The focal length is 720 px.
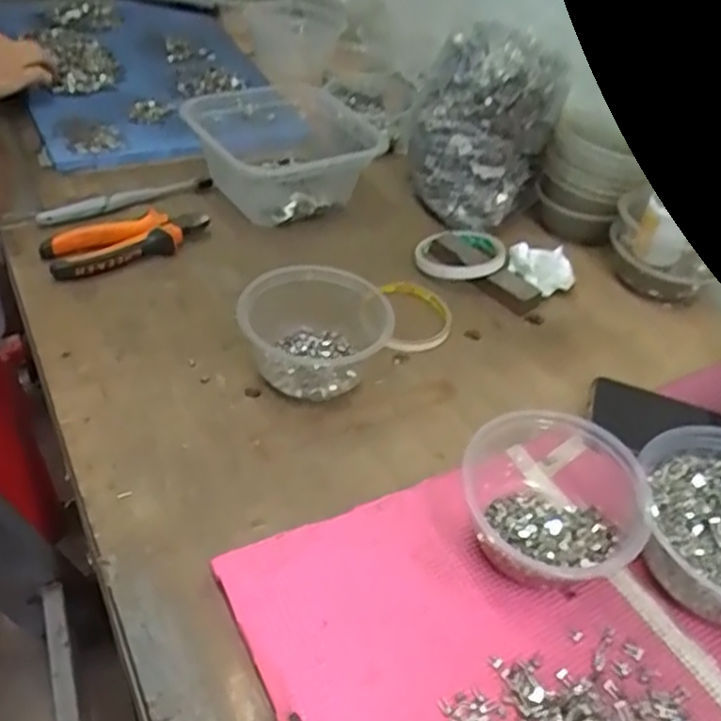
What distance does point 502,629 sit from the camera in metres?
0.420

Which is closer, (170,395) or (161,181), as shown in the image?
(170,395)

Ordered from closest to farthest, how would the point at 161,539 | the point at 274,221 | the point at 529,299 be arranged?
the point at 161,539 → the point at 529,299 → the point at 274,221

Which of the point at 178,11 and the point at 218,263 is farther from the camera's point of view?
the point at 178,11

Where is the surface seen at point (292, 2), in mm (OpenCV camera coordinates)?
(-105, -549, 1104)

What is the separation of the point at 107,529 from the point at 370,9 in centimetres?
95.9

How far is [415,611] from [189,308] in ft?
1.074

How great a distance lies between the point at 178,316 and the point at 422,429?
0.750ft

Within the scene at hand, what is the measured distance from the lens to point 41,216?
668 millimetres

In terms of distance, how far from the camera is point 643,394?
0.575 m

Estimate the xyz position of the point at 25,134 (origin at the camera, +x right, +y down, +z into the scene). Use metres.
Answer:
(-0.354, -0.240, 0.763)

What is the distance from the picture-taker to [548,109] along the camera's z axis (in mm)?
709

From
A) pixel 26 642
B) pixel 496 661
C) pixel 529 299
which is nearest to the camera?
pixel 496 661

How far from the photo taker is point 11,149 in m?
0.768

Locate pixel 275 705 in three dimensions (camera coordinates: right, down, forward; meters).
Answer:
(-0.045, 0.182, 0.380)

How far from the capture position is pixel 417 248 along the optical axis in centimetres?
71.5

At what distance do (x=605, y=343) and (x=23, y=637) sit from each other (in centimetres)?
94.5

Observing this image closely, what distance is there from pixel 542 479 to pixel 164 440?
0.883 ft

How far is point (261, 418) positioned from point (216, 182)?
13.08 inches

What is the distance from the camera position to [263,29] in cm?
106.2

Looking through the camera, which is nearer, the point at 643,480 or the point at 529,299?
the point at 643,480

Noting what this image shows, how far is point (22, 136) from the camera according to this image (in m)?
0.761

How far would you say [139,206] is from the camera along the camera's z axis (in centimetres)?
72.1
